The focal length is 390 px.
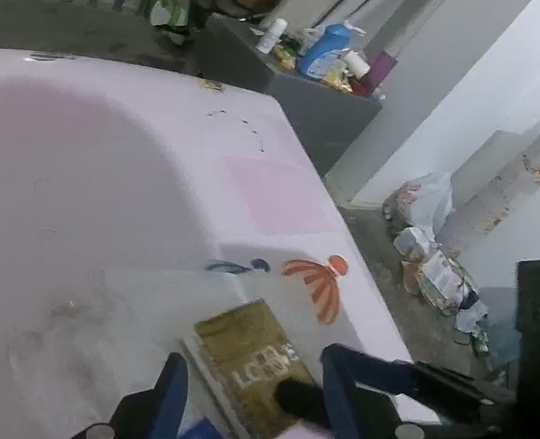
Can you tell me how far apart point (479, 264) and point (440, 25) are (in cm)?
106.2

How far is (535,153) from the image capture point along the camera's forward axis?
129.2 centimetres

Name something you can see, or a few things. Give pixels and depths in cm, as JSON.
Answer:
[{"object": "table", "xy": [19, 170], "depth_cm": 22.8}, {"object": "grey bin", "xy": [319, 102], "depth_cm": 107.4}]

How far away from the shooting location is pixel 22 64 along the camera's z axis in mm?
304

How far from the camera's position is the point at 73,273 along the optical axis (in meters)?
0.204

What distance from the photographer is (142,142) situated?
0.318 m

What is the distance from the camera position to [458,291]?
1.361m

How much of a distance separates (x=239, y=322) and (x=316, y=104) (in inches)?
37.94

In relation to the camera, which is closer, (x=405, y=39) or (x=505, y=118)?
(x=405, y=39)

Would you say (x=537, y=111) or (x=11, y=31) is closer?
(x=11, y=31)

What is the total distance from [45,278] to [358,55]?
1.197 metres

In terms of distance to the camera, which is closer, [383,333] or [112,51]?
[383,333]

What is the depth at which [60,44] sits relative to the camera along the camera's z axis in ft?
4.257

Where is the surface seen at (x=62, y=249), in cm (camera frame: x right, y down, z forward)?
(-12.7, 1.5, 21.0)

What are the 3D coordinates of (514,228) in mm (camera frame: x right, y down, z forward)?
(1088, 9, 1463)

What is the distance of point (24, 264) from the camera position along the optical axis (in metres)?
0.189

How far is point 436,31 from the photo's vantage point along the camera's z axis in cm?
121.6

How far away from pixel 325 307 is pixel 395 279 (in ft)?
3.739
